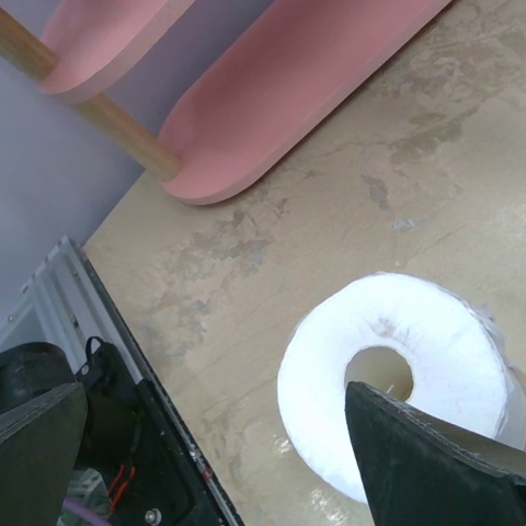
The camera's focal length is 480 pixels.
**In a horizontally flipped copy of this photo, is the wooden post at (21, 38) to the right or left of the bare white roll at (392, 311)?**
right

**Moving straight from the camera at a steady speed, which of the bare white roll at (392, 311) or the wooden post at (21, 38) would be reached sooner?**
the bare white roll

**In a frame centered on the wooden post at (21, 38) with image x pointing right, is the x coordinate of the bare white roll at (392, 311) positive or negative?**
positive

